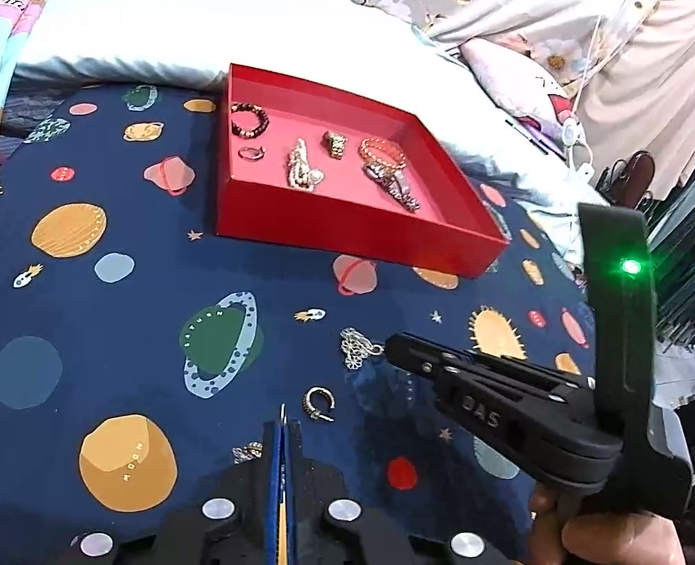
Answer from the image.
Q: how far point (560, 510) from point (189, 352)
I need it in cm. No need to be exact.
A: About 20 cm.
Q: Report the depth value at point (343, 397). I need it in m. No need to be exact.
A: About 0.22 m.
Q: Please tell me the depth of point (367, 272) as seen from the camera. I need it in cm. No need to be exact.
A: About 30 cm.
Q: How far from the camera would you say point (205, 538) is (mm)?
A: About 60 mm.
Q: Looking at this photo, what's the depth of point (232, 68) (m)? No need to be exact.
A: About 0.38 m.
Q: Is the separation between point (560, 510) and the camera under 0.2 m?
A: Yes.
